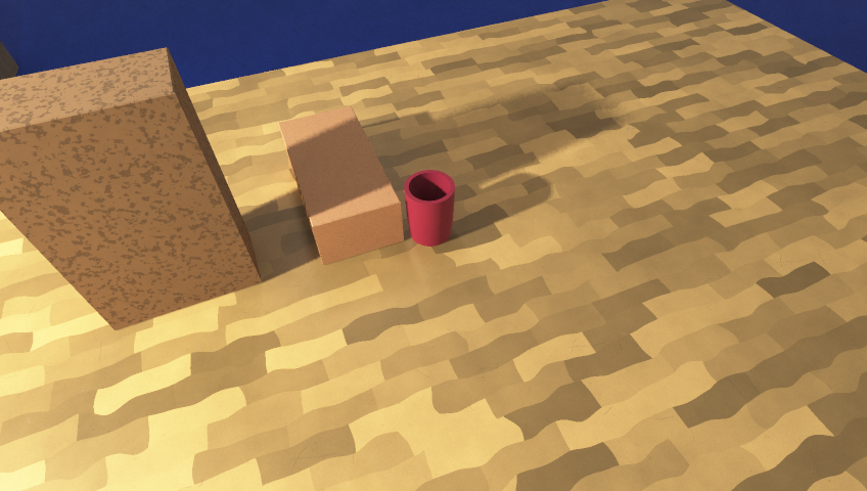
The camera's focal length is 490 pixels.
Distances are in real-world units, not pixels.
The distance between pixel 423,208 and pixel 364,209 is 45 mm.
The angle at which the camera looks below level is 49 deg.
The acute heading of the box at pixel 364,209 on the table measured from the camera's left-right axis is 68 deg.
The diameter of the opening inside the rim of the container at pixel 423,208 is 33 mm.
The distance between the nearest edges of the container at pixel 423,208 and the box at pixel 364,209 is 5 mm.
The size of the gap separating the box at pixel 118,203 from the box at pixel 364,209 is 49 mm.
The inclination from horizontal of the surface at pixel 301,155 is 0 deg.
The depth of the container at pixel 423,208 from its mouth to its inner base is 47 mm.
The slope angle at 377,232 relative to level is 90 deg.
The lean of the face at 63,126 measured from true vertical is 0 deg.
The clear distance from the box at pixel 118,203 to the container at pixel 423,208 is 123 mm.
